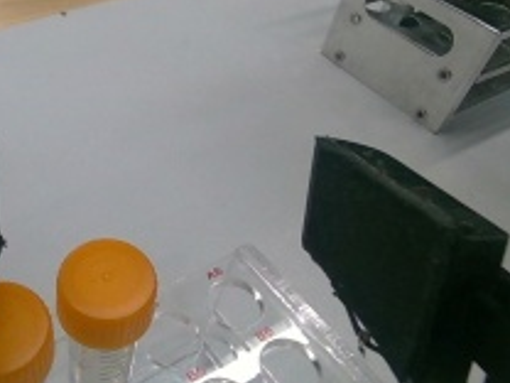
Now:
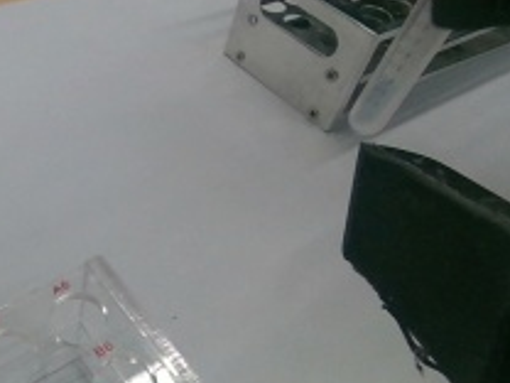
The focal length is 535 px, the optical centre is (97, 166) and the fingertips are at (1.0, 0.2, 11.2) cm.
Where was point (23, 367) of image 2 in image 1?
[186, 346]
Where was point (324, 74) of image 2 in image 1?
[436, 74]
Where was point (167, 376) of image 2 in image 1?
[330, 363]
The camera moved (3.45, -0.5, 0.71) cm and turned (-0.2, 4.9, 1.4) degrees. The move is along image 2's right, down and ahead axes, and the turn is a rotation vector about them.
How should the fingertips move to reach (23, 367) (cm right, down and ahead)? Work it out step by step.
Same point in image 1: (186, 346)
Lens distortion: small
With the camera's turn undone = (186, 346) rotated by (0.2, -4.9, -1.4) degrees = (144, 340)
Shift in x = 144 − 23 = 121 px
Pixels from centre = 144 − 97 = 47 px
Depth = (focal length × move right − pixels from centre × move ahead) / shift = (535 × 3.45 − 47 × 0.71) / 121 = (1845.75 − 33.37) / 121 = 1812.38 / 121 = 15.0 cm
Right of the camera = (x − centre x) × depth / focal length = (23 − 97) × 15.0 / 535 = -2.1 cm
Down from the camera = (y − centre y) × depth / focal length = (367 − 166) × 15.0 / 535 = 5.6 cm
From the fingertips = (right, down, depth) − fingertips = (-2.1, 5.6, 15.0) − (1.0, 0.2, 11.2) = (-3.1, 5.4, 3.8) cm
Between the fingers? no
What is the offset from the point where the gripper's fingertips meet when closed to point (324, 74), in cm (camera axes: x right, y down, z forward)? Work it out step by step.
Same point in image 1: (436, 74)
Lens distortion: small
With the camera's turn undone = (436, 74) rotated by (0.2, -4.9, -1.4) degrees = (373, 69)
Shift in x = 373 − 324 = 49 px
Pixels from centre = 373 − 97 = 276 px
Depth = (focal length × move right − pixels from centre × move ahead) / shift = (535 × 3.45 − 276 × 0.71) / 49 = (1845.75 − 195.96) / 49 = 1649.79 / 49 = 33.7 cm
Right of the camera = (x − centre x) × depth / focal length = (324 − 97) × 33.7 / 535 = 14.3 cm
Down from the camera = (y − centre y) × depth / focal length = (74 − 166) × 33.7 / 535 = -5.8 cm
From the fingertips = (right, down, depth) − fingertips = (14.3, -5.8, 33.7) − (1.0, 0.2, 11.2) = (13.3, -6.0, 22.5) cm
Between the fingers? no
